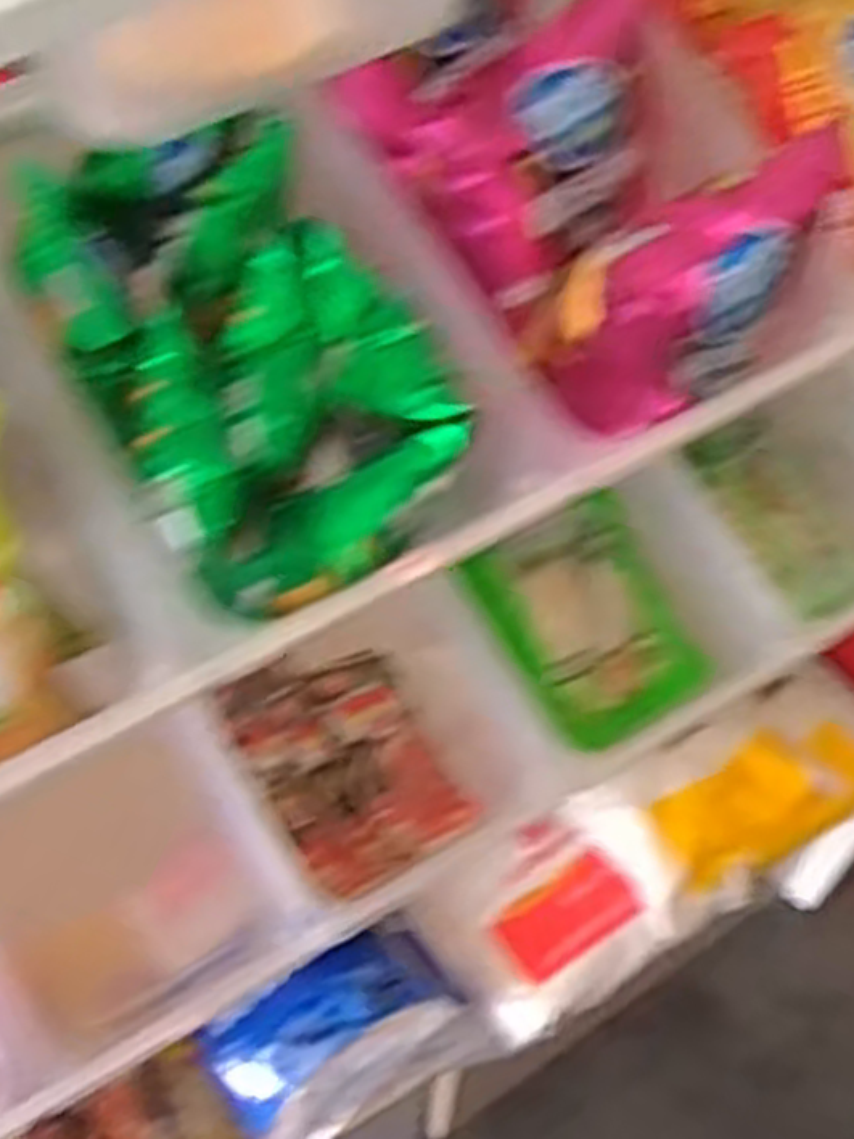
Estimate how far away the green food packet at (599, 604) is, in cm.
92.3
